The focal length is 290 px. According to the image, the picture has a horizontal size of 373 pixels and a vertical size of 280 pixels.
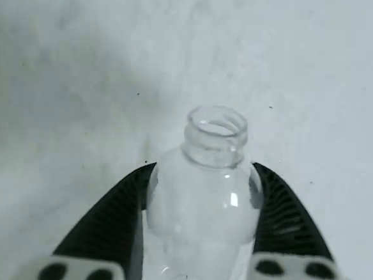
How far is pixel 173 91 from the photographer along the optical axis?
0.527 ft

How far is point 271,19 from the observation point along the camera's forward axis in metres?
0.175

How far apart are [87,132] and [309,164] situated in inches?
5.67

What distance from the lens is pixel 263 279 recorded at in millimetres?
72

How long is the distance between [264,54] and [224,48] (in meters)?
0.027

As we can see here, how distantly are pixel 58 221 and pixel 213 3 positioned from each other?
0.143m

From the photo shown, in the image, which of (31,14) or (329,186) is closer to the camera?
(31,14)

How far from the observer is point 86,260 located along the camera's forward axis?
0.255 ft

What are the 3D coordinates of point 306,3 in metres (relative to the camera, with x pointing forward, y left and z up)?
(0.182, -0.077, 0.087)

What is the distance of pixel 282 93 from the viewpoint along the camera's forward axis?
0.598ft

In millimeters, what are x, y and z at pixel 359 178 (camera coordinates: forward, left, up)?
(210, -129, -28)

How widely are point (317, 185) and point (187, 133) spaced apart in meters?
0.105

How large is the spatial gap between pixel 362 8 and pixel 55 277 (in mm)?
234

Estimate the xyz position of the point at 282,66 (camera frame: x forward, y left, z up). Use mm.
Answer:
(180, -60, 47)

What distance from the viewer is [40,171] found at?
14.4 cm

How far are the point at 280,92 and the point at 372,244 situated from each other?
15.0 centimetres

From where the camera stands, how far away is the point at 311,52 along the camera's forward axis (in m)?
0.186

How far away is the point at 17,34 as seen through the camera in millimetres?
135

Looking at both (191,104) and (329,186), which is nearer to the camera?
(191,104)

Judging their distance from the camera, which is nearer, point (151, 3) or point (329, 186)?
point (151, 3)

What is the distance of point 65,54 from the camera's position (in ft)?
0.467
